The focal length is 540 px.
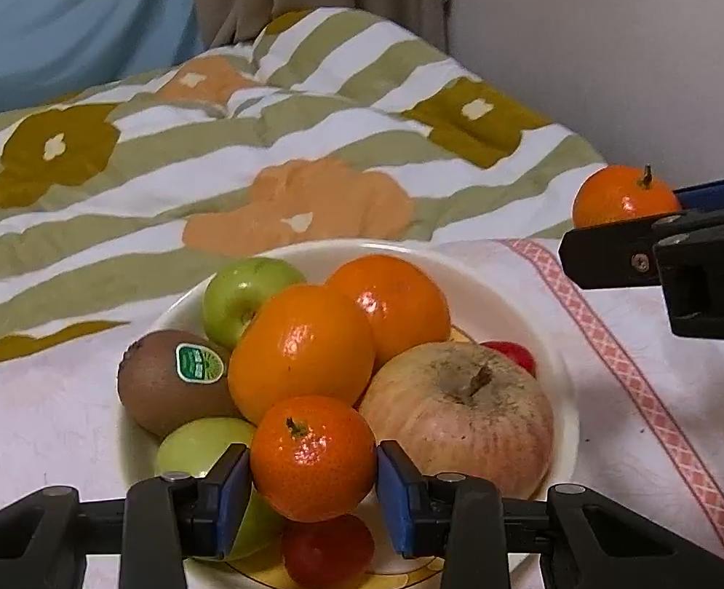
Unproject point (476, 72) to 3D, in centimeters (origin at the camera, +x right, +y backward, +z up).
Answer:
(30.0, -129.5, 57.1)

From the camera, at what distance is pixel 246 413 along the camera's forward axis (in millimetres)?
191

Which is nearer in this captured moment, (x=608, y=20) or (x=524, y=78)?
(x=608, y=20)

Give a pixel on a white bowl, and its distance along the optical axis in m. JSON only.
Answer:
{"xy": [524, 322], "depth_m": 0.250}

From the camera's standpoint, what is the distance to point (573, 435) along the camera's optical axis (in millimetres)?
202

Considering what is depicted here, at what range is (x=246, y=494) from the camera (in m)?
0.13

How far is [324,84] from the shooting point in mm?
972

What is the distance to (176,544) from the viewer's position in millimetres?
76

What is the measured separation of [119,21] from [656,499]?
146.0cm

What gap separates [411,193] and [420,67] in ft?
1.26

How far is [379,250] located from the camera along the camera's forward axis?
0.29 m

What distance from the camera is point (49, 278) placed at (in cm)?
60.3

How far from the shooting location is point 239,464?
0.415 feet

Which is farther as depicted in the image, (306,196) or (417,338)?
(306,196)

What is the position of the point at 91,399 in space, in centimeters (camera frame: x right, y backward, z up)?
(-14.3, -25.8, -5.4)

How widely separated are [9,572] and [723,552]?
26.7cm

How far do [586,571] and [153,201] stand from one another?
0.73 metres

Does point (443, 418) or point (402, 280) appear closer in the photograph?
point (443, 418)
